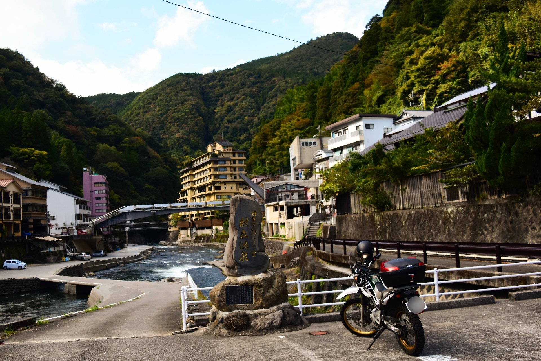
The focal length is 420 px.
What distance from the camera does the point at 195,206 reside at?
79938 mm

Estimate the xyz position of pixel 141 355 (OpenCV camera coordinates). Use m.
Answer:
(-2.10, 2.85, 6.82)

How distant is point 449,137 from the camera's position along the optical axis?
2081cm

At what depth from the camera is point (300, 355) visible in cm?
620

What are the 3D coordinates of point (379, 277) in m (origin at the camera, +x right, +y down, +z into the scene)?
(1.67, 1.48, 6.42)

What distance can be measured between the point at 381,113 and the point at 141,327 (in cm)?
5054

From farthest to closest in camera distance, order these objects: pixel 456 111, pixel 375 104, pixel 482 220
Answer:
pixel 375 104 → pixel 456 111 → pixel 482 220

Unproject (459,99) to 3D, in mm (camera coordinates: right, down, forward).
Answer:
(15303, -6563, 33844)

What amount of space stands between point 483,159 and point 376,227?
35.8ft

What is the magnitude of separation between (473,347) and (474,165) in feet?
44.3

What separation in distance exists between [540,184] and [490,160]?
1936 mm

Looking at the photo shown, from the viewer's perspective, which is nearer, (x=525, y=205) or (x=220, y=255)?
(x=525, y=205)

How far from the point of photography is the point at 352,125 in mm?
51219

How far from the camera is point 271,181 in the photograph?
235 feet

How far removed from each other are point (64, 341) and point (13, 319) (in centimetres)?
1871

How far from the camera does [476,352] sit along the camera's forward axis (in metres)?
5.62

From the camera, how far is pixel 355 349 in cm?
634

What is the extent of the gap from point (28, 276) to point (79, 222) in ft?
116

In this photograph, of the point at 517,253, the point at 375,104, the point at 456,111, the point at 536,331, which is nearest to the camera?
the point at 536,331

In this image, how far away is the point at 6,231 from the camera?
46500mm

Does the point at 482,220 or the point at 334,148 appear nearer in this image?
the point at 482,220

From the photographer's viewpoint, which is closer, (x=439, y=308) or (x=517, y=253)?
(x=439, y=308)

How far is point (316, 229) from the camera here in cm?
4475
